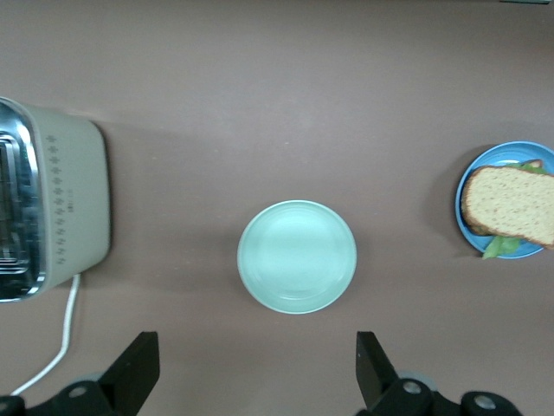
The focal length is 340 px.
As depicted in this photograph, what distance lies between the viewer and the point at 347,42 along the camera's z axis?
1.788 feet

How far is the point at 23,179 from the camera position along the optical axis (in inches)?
15.48

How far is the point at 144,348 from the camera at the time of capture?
13.5cm

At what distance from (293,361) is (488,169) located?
474 mm

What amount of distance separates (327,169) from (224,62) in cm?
24.5

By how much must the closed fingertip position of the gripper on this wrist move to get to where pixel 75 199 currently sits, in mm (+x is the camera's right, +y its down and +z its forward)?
(-276, -79, 304)

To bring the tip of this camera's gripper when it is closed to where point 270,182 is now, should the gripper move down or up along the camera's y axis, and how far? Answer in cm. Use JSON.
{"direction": "up", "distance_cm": 11.2}

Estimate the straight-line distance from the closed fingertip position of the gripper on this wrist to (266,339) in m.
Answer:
0.481

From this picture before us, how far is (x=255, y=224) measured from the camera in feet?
1.882

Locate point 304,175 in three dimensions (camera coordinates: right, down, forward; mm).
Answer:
(42, -61, 574)

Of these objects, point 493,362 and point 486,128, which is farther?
point 493,362

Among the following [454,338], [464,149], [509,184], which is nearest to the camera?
[509,184]

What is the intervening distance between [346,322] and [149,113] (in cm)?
50.2

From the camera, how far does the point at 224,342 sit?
24.16 inches

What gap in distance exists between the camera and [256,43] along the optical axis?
544 millimetres

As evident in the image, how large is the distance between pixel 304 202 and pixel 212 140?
0.186 meters

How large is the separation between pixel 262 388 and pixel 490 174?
547 millimetres

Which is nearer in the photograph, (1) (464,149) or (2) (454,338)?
(1) (464,149)

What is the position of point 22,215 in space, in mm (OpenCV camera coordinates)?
(-309, 5, 399)

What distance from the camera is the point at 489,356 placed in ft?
2.033

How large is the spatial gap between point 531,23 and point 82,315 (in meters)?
0.916

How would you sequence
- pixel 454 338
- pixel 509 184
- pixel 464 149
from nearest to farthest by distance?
pixel 509 184
pixel 464 149
pixel 454 338

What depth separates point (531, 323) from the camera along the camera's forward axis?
2.008 ft

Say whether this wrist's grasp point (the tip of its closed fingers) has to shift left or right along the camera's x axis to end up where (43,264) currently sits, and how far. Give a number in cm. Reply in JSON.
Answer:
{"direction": "left", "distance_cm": 28.4}

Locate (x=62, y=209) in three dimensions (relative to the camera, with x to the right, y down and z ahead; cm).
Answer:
(-28.7, -0.3, 44.0)

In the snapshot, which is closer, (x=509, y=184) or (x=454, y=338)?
(x=509, y=184)

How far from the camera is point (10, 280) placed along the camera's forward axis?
40.9 centimetres
